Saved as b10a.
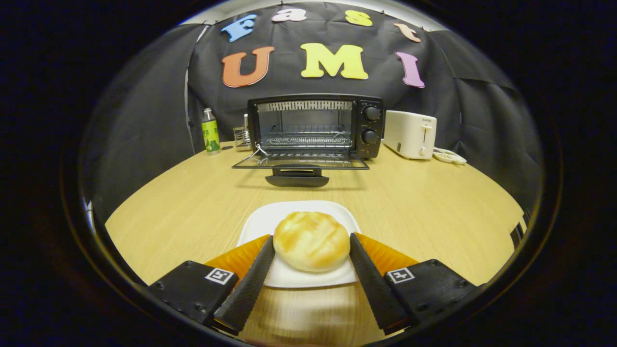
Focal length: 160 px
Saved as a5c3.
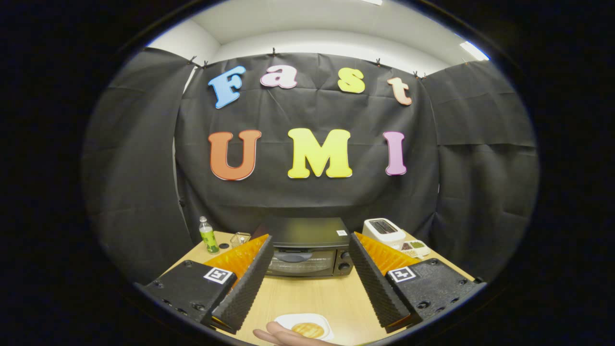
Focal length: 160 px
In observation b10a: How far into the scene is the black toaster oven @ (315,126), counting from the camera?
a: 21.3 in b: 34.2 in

a

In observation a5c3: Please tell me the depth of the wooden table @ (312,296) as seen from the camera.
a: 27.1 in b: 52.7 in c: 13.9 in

c

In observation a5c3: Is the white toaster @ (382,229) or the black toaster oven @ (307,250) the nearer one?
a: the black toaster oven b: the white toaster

a

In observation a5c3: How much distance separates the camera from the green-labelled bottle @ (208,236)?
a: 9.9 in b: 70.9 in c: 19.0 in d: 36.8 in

c

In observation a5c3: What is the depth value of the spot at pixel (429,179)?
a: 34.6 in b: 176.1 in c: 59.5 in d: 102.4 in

a

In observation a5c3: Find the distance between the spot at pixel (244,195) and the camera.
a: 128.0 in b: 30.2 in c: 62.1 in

b

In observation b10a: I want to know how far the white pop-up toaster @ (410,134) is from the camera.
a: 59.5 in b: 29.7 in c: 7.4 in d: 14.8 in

d

